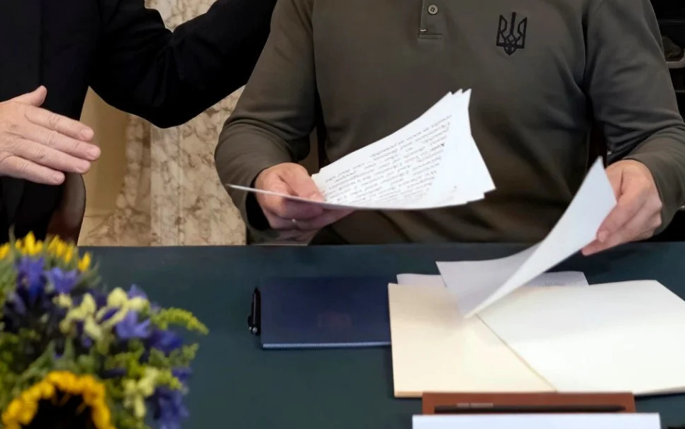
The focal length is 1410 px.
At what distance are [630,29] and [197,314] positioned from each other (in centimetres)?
85

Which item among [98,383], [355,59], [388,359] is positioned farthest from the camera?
[355,59]

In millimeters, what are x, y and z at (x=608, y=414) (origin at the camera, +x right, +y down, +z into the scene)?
(204, 153, 1089)

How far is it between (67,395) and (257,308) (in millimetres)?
743

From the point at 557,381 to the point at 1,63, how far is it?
3.86 feet

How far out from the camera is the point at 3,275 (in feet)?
2.38

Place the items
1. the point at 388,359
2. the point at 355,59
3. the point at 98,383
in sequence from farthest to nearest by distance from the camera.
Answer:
1. the point at 355,59
2. the point at 388,359
3. the point at 98,383

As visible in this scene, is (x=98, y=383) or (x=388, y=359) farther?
(x=388, y=359)

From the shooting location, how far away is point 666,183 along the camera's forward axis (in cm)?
175

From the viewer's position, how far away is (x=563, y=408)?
1.13 meters

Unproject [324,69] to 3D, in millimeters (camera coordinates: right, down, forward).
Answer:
(-26, -209, 2039)

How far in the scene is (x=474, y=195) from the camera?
1.44 meters

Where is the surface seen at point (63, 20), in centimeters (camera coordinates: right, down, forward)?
(-43, -30, 218)

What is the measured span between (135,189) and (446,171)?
244cm

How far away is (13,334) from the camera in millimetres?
715

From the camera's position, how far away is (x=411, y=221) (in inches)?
77.9

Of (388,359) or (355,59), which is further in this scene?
(355,59)

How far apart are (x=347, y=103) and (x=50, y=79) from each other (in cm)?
48

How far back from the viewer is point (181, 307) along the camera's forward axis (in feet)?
4.88

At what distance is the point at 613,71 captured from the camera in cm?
196

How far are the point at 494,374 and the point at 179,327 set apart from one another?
0.33 metres

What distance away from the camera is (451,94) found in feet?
5.81
